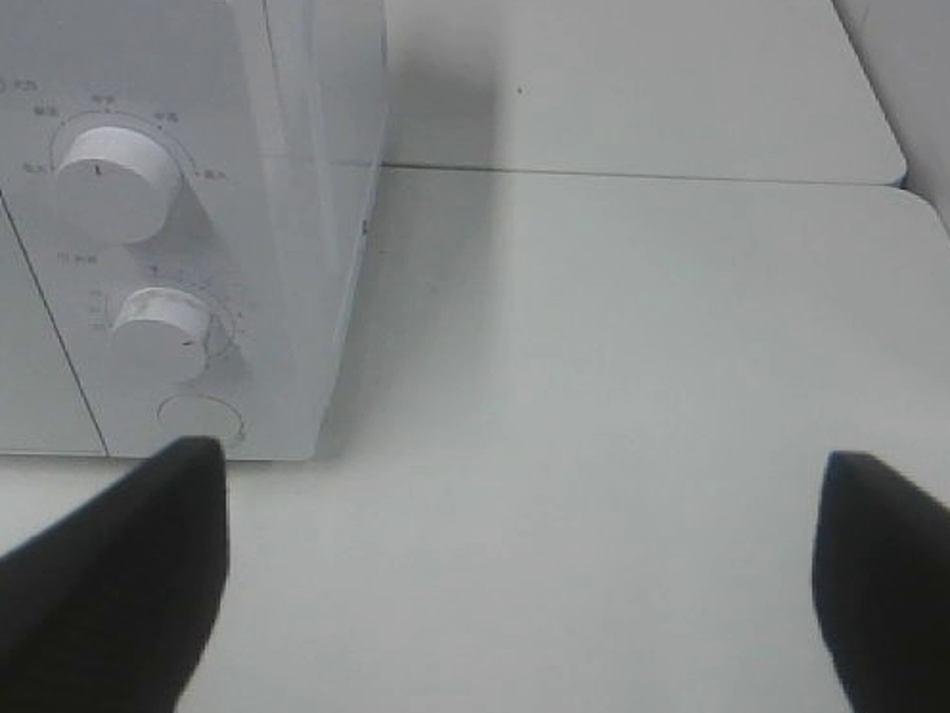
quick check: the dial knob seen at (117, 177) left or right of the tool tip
Horizontally, the dial knob seen at (117, 177) is offset from the gripper to the left.
